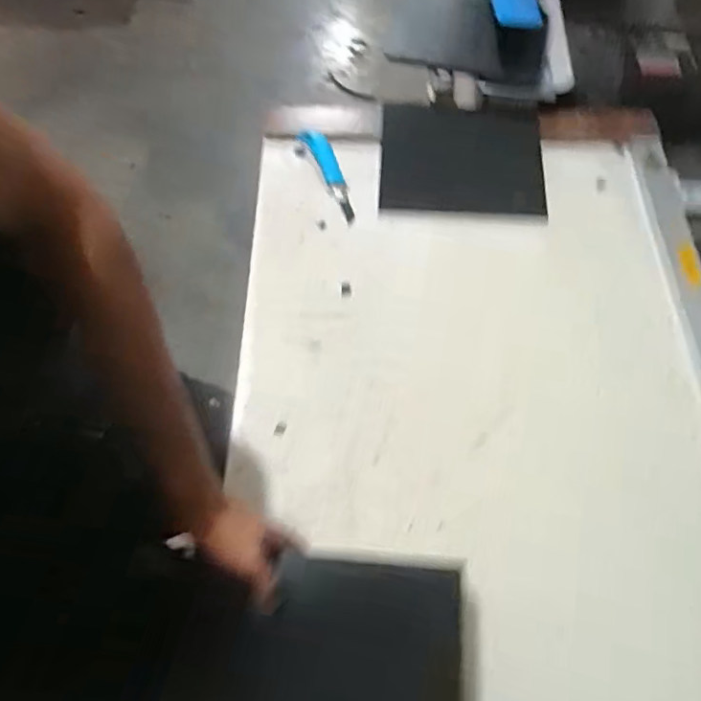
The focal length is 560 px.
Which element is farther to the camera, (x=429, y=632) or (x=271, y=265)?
(x=271, y=265)

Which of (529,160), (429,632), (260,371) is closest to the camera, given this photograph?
(429,632)

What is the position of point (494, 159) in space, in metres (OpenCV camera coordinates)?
(0.291, -0.387, 1.096)

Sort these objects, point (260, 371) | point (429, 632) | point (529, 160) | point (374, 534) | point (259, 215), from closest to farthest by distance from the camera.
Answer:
1. point (429, 632)
2. point (374, 534)
3. point (260, 371)
4. point (259, 215)
5. point (529, 160)

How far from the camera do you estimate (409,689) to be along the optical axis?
0.577 m

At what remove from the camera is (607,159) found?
3.037 feet

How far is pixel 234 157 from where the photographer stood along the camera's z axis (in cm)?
195.6

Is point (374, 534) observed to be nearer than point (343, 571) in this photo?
No

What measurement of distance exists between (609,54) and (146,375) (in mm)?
1114

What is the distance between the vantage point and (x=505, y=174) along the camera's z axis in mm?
1120

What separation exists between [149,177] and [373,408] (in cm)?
152.4

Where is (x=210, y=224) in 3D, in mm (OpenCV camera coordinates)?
(-473, -428, 1901)

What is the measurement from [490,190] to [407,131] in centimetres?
21.8

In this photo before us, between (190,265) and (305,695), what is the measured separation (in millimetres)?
1511

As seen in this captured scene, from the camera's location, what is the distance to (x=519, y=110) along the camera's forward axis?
95.9cm

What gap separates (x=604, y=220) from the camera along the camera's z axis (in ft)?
2.843

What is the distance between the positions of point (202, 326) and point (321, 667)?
1.141 m

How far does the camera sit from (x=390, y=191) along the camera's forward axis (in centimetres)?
127.7

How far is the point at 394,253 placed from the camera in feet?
2.858

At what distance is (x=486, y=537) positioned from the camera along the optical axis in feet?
2.311

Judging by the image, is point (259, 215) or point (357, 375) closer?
point (357, 375)

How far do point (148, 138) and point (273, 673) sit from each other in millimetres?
1835

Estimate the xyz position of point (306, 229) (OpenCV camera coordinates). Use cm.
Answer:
(-7.1, -19.7, 90.5)
